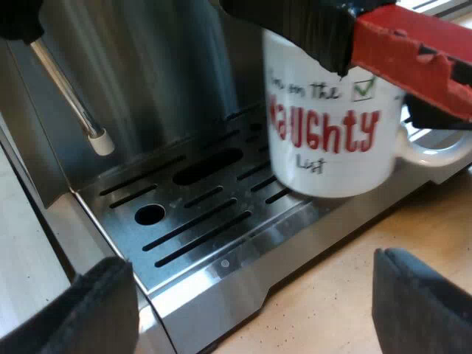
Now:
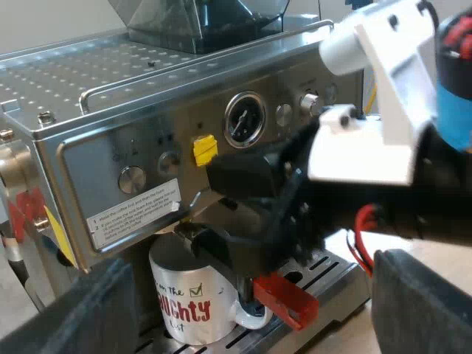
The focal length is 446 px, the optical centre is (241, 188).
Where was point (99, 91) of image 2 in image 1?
out of view
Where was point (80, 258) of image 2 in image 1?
out of view
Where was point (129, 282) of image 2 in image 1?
on the gripper
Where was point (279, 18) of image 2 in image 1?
out of view
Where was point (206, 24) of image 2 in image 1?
out of view
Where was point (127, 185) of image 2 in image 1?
out of view
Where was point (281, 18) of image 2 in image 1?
out of view
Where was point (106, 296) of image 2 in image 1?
on the gripper
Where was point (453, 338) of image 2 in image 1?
on the gripper
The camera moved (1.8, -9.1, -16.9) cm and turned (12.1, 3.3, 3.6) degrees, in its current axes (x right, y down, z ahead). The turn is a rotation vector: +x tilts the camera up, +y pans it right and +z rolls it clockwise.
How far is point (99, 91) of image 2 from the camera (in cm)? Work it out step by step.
Match in image 1: out of view, so can't triangulate
Depth by eye ≈ 28.9 cm
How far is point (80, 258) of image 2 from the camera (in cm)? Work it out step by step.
Match in image 1: out of view, so can't triangulate
Depth by eye ≈ 29.6 cm
